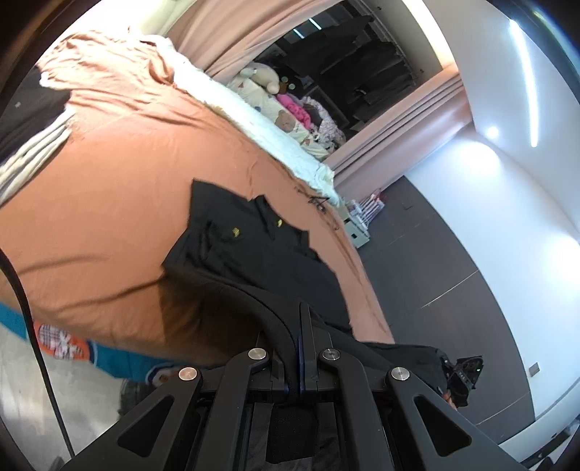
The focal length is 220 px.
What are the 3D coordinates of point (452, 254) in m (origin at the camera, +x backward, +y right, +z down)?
(-1.545, 1.373, 0.042)

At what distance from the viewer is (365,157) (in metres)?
1.84

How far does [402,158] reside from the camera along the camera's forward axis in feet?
6.19

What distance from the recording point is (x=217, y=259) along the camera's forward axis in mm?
396

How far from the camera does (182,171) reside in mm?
486

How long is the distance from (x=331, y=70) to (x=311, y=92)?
0.36m

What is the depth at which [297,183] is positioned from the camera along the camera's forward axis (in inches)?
46.24

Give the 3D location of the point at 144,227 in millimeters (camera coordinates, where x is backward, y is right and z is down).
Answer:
(-319, -249, -38)

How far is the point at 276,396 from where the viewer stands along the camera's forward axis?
0.222ft

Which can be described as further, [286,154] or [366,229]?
[366,229]

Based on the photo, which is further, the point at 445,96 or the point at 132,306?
the point at 445,96

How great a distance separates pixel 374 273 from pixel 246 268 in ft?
5.88

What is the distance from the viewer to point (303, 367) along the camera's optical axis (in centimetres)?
7.5

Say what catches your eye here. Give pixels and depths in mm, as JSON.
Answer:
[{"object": "large black garment", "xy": [254, 250], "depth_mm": 513}, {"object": "orange bed cover", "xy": [109, 188], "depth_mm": 286}]

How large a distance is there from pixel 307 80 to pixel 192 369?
8.134ft

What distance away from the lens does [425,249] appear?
1.74m

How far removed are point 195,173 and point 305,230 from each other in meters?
0.44

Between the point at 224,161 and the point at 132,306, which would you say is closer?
the point at 132,306
